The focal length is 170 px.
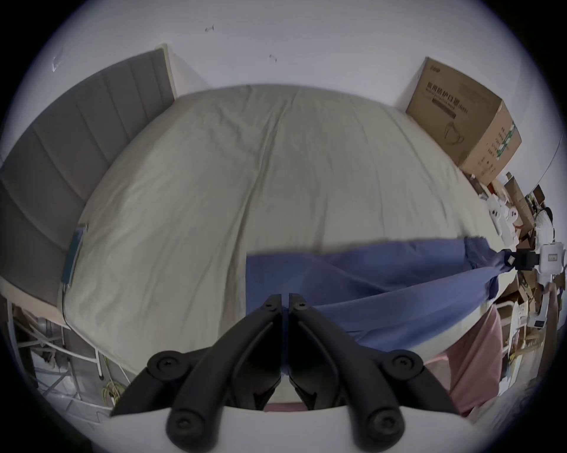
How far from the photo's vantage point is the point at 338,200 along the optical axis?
0.938ft

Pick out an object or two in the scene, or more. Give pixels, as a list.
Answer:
- grey padded headboard (76, 128)

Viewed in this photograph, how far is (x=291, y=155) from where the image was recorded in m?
0.343

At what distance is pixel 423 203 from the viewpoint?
12.12 inches

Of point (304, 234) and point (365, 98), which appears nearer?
point (304, 234)

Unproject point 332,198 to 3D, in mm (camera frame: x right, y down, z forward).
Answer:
(86, -52, 287)

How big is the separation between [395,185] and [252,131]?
14.99 inches

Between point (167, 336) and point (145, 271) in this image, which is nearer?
point (167, 336)

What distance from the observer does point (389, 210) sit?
286 mm

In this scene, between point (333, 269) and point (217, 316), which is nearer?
point (217, 316)

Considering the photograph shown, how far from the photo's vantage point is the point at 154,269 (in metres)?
0.201

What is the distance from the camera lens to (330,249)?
0.779ft

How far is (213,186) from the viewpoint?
285 millimetres

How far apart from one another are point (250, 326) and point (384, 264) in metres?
0.230

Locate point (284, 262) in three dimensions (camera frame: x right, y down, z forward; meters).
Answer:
(0.001, 0.046, 0.221)

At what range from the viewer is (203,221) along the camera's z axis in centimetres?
24.8

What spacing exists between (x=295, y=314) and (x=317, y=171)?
11.55 inches

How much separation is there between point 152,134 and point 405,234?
2.571ft
